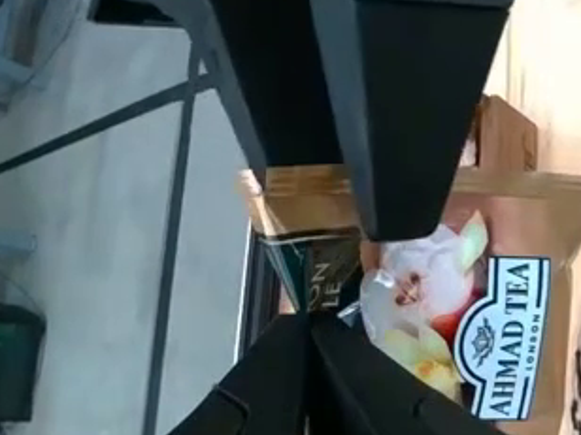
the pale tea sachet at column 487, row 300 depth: 12 centimetres.
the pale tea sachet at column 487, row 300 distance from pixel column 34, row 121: 353 centimetres.
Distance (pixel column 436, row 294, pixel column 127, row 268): 227 centimetres.
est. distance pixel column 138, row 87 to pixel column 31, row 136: 108 centimetres.
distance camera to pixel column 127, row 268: 228 centimetres.
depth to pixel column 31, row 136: 329 centimetres.
